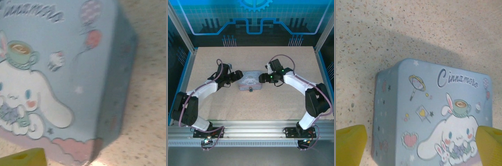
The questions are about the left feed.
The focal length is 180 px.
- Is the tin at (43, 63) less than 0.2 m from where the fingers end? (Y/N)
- Y
